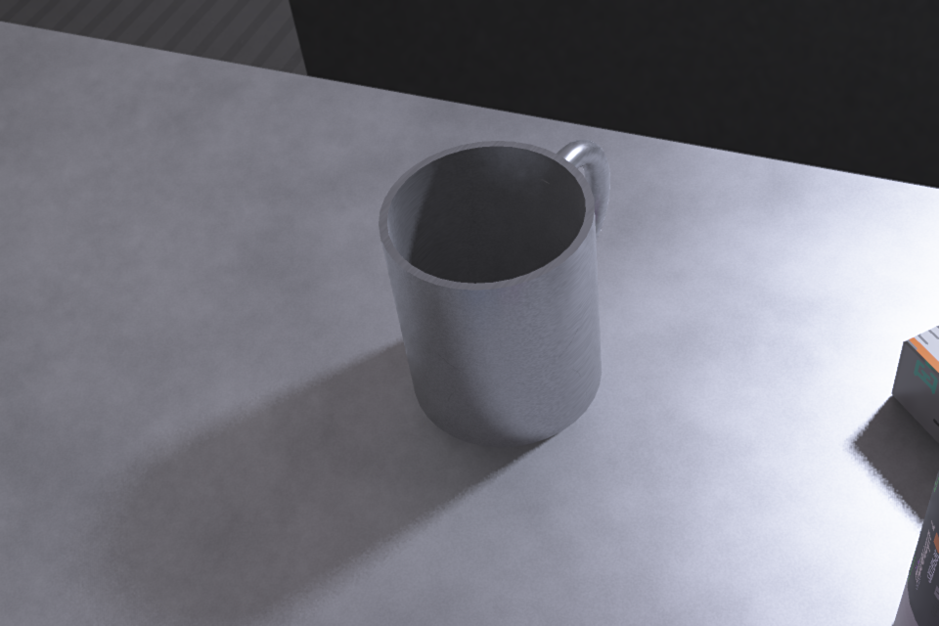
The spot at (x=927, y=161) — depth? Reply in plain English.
Looks like 35.3in.
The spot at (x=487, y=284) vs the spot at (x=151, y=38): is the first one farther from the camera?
nope
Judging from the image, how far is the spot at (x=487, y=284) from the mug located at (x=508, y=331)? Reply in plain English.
Roughly 0.9in.
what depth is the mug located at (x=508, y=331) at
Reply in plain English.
Roughly 16.3in.
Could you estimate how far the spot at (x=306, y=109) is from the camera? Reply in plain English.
I'd say 24.2in.
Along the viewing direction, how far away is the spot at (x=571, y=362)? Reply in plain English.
17.4in.
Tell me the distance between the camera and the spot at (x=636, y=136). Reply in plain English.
Roughly 22.6in from the viewpoint.
